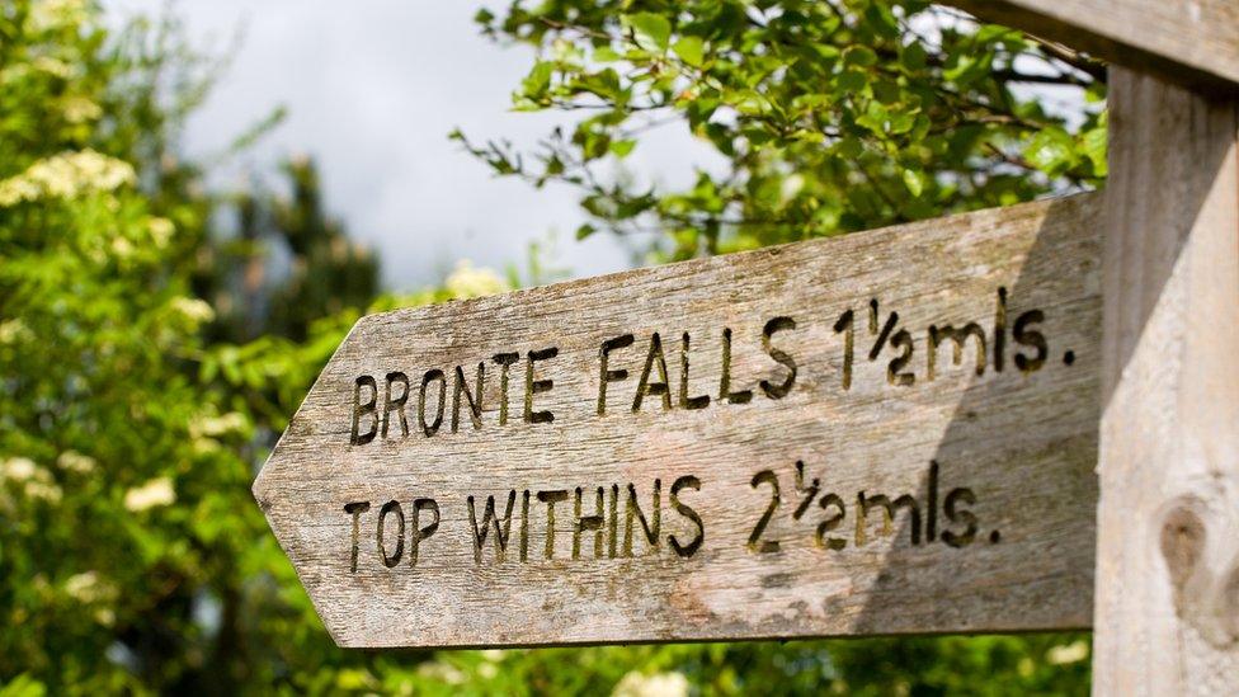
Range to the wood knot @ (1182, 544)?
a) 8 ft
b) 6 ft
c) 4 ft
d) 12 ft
c
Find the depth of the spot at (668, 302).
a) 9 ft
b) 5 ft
b
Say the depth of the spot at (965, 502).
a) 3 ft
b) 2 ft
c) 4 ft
c
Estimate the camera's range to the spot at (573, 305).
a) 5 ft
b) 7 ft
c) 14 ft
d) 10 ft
a
